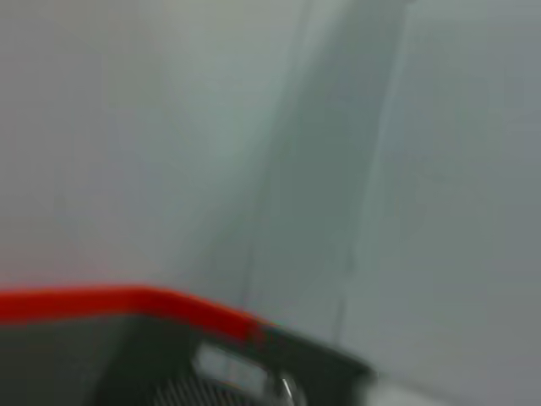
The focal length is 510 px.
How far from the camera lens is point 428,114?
92.3 cm

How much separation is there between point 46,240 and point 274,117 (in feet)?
1.03

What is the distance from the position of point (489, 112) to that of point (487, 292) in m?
0.30

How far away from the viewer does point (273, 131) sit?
25.12 inches

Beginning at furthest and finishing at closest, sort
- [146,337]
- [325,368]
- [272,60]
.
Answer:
[272,60] > [146,337] > [325,368]

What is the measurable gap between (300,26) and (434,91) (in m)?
0.38

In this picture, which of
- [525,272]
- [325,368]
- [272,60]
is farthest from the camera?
[525,272]

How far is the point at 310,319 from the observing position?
0.85m

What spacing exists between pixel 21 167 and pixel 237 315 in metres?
0.21

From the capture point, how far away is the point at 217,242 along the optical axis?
598 mm

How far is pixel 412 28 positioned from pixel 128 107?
663 millimetres

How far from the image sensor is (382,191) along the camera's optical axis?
0.97 metres

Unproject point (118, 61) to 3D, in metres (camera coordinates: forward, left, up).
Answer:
(0.432, 0.122, 0.121)

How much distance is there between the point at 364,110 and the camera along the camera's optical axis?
2.745 feet

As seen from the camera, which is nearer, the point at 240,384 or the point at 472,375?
the point at 240,384

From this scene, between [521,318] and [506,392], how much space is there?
0.12 meters

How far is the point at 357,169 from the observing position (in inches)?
34.08

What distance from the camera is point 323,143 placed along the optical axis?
2.458 ft

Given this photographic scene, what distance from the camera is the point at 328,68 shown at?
2.325ft

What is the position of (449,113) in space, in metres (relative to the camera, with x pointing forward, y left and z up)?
(0.907, -0.322, 0.162)

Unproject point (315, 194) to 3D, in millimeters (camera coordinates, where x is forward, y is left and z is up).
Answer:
(768, -76, 17)
